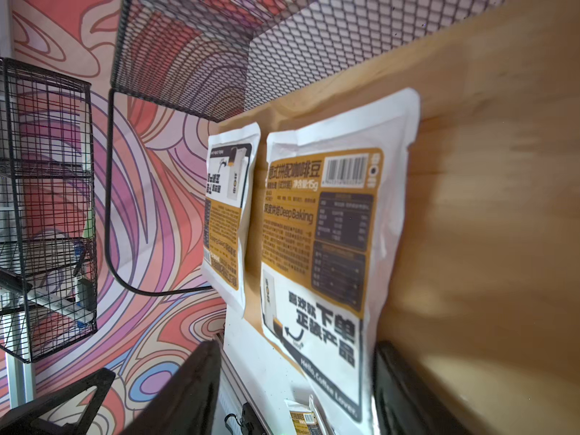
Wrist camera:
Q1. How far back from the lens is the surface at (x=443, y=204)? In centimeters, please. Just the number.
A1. 7.7

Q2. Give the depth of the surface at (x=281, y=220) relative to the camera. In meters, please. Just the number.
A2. 0.129

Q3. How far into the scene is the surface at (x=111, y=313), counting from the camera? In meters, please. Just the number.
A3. 0.557

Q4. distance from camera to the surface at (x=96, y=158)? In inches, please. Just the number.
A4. 19.1

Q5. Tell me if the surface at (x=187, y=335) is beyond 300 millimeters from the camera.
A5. Yes.

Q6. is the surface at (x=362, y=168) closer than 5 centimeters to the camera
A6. No.

